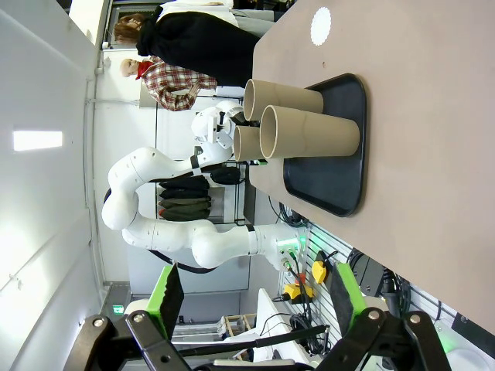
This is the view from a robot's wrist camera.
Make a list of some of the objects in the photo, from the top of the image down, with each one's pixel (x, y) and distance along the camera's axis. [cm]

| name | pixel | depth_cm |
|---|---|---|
| white round disc | [321, 23] | 54.4 |
| dark hanging jacket | [209, 45] | 167.5 |
| beige cylindrical cup | [258, 94] | 51.3 |
| beige cylindrical cup | [285, 132] | 40.3 |
| beige cylindrical cup | [246, 139] | 63.5 |
| black tray | [334, 185] | 53.9 |
| dark hanging jacket | [167, 194] | 392.4 |
| dark hanging jacket | [167, 203] | 391.2 |

